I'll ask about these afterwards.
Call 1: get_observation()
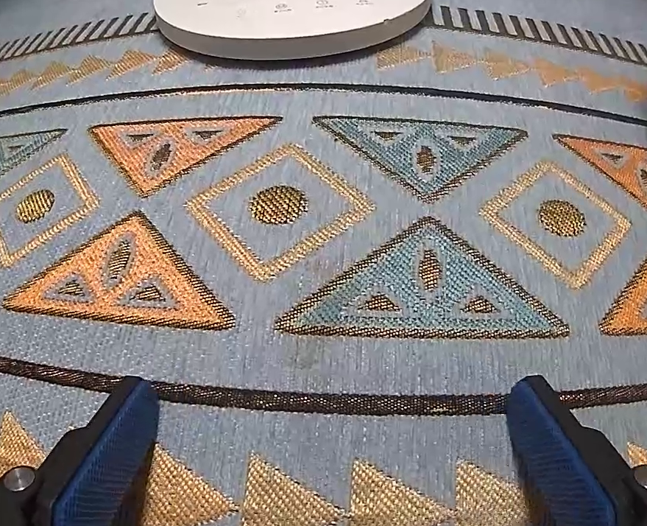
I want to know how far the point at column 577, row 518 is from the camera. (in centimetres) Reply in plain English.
The estimated depth of the point at column 577, row 518 from the camera is 6.8 cm.
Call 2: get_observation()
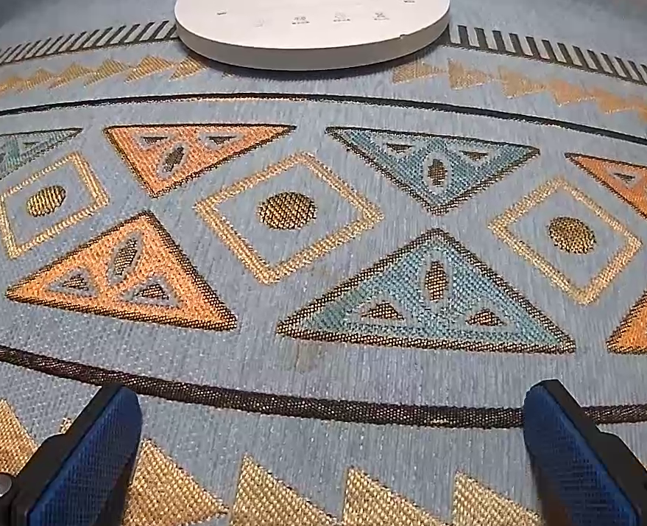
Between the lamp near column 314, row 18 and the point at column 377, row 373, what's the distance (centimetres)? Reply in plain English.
Measured point to point, the lamp near column 314, row 18 and the point at column 377, row 373 are 17.3 cm apart.
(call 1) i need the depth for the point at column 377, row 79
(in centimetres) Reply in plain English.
The camera sees the point at column 377, row 79 at a depth of 18.9 cm.
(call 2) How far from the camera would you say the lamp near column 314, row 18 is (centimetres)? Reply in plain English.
As far as I can tell, the lamp near column 314, row 18 is 20.2 cm from the camera.
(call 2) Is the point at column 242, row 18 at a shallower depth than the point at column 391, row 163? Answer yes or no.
no
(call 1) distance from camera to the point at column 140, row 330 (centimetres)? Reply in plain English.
The z-distance from the camera to the point at column 140, row 330 is 12.9 cm.
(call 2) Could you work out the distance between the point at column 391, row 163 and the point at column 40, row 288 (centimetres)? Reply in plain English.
The distance from the point at column 391, row 163 to the point at column 40, row 288 is 13.6 cm.
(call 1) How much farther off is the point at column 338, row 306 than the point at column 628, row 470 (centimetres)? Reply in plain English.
The extra depth of the point at column 338, row 306 over the point at column 628, row 470 is 6.7 cm.
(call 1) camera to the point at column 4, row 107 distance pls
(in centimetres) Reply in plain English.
Along the camera's viewing axis, the point at column 4, row 107 is 19.6 cm out.
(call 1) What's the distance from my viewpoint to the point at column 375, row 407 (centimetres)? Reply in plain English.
The point at column 375, row 407 lies at roughly 11.6 cm from the camera.
